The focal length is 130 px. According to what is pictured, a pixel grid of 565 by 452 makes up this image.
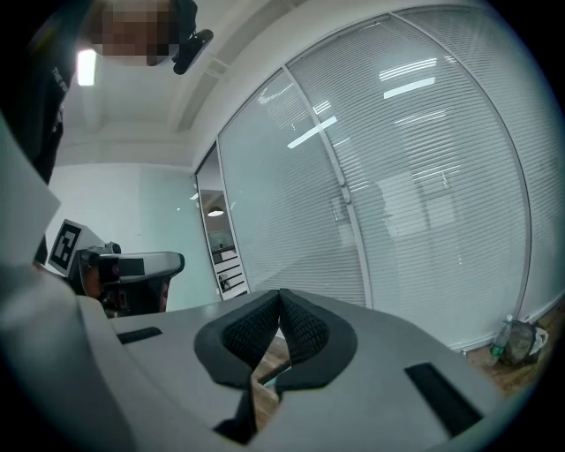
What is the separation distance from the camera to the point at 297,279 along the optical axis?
0.939 m

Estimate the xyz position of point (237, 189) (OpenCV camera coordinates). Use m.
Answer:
(-0.438, -0.335, 1.231)

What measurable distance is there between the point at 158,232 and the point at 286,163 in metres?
1.957

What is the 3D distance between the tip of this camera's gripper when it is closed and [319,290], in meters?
0.876

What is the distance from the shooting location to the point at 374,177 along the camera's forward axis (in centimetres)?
57.4

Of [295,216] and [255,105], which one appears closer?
[295,216]

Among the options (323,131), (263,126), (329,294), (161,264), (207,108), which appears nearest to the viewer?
(161,264)

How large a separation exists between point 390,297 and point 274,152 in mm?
1208

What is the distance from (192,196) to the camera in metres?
1.937

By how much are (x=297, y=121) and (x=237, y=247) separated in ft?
4.025

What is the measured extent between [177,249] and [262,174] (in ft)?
5.503

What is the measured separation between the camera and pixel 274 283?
1074 millimetres

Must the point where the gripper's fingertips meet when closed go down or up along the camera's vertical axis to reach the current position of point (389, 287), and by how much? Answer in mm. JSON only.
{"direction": "down", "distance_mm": 292}

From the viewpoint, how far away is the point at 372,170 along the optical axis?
57.6cm

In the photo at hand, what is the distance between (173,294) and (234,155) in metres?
1.982

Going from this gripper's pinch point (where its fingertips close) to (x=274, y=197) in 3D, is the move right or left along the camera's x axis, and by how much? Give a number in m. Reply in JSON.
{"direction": "left", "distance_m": 0.054}

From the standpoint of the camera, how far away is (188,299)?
1544 mm

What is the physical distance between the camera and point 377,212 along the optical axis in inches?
23.15

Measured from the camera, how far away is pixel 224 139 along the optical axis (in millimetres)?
1313

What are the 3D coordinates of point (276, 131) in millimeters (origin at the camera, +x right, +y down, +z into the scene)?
(-42, -704, 891)

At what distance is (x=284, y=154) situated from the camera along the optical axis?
0.874 meters

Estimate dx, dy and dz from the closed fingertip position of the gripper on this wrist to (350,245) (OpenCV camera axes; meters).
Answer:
(0.389, 0.069, 0.583)

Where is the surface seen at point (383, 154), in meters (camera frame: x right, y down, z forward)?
(0.505, -0.350, 0.526)

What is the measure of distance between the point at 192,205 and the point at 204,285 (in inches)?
50.36

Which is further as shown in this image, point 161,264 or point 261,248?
point 261,248

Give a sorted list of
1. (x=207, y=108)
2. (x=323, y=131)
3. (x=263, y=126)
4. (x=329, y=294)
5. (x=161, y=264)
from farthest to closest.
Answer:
(x=207, y=108), (x=263, y=126), (x=329, y=294), (x=323, y=131), (x=161, y=264)

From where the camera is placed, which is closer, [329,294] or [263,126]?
[329,294]
